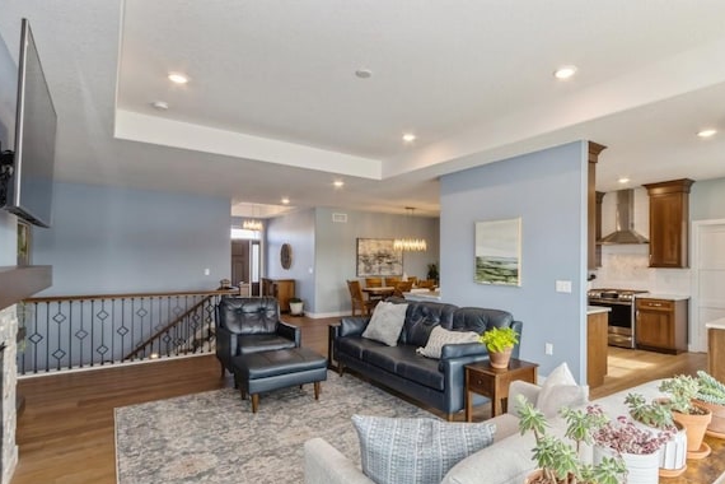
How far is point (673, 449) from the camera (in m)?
1.35
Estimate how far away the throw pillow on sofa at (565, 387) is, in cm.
194.5
